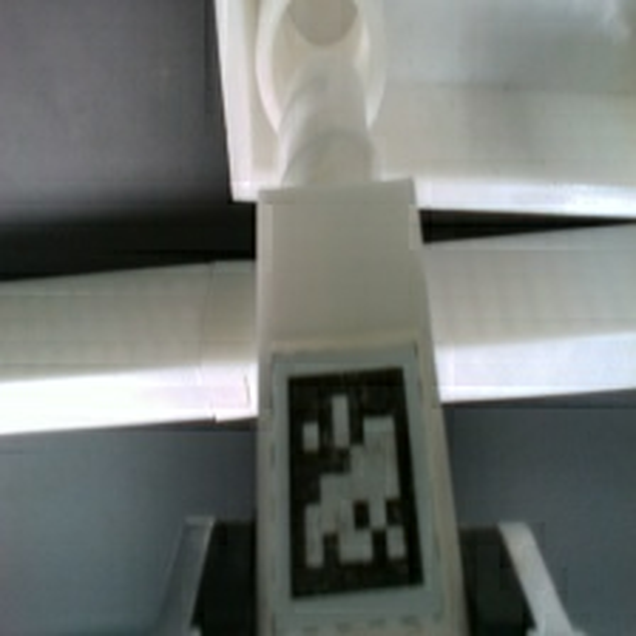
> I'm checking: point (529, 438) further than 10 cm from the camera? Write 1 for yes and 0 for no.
1
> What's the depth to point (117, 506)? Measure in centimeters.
Roughly 27.9 cm.
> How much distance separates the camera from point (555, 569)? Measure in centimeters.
32.2 cm from the camera.
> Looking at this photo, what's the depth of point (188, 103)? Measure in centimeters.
Approximately 15.1 cm.
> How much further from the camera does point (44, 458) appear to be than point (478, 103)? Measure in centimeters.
The gap is 11.5 cm.
